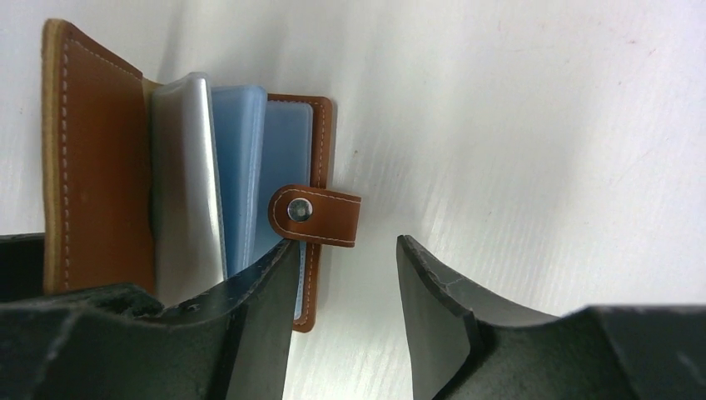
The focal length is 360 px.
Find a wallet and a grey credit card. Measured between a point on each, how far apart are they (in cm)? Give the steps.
Wallet: at (187, 166), depth ≈ 11.5 cm
Grey credit card: at (187, 225), depth ≈ 11.7 cm
Difference in the image plane ≈ 1.9 cm
Depth difference = 11.7 − 11.5 = 0.2 cm
Total distance = √(difference in the image plane² + depth difference²) = √(1.9² + 0.2²) = 1.9 cm
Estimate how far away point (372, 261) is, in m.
0.164
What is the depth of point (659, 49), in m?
0.154
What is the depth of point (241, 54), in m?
0.156
